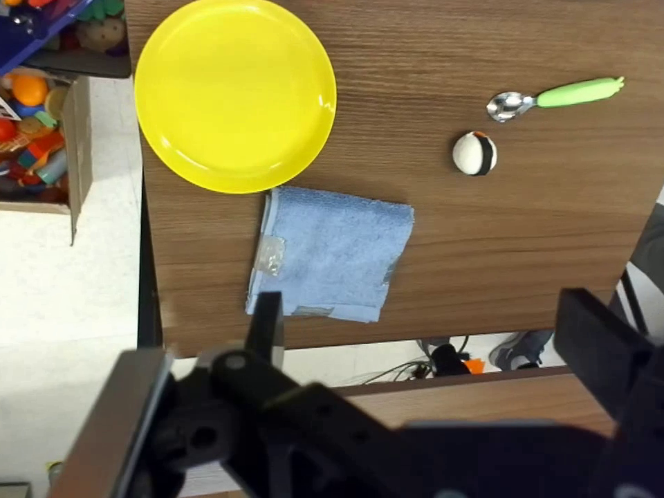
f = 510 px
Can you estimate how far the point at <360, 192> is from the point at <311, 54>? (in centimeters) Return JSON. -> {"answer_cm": 15.9}
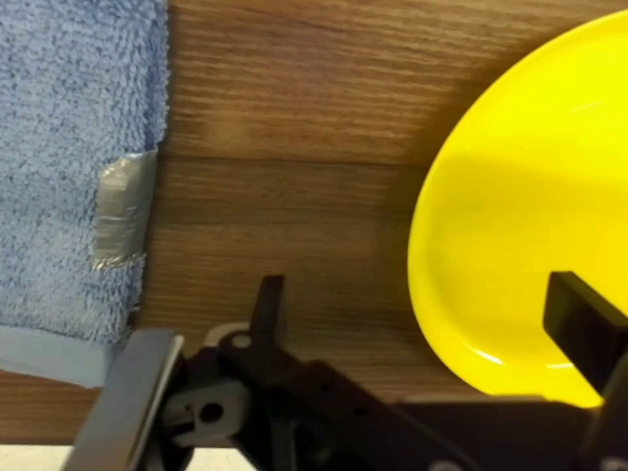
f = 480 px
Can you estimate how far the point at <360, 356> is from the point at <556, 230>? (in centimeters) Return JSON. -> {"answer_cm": 11.1}
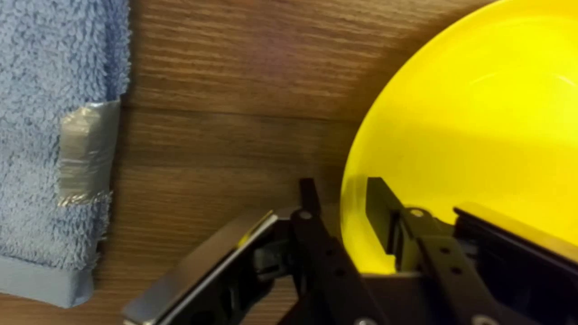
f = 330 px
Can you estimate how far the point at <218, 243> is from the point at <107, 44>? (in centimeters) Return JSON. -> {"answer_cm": 8.9}
